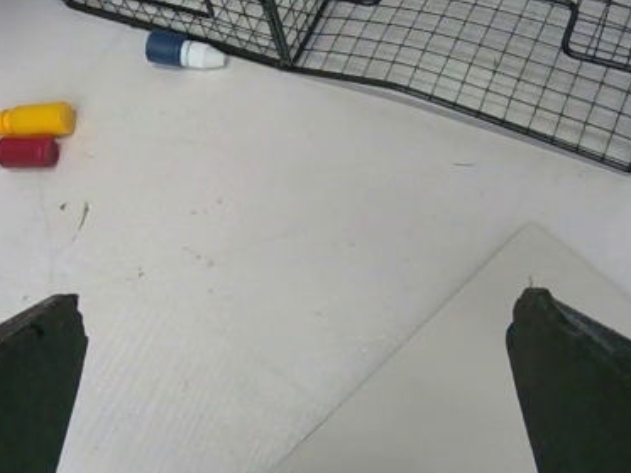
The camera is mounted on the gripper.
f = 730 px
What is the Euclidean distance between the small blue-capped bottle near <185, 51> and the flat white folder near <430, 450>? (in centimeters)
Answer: 28.4 centimeters or so.
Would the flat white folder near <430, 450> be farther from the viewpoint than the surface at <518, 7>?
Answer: Nope.
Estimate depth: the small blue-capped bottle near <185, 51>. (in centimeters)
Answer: About 46.5 centimeters.
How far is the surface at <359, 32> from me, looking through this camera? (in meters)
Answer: 0.467 meters, roughly.
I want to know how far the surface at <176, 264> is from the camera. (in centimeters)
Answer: The camera is 43.0 centimeters from the surface at <176, 264>.
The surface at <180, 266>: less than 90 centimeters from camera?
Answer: Yep.
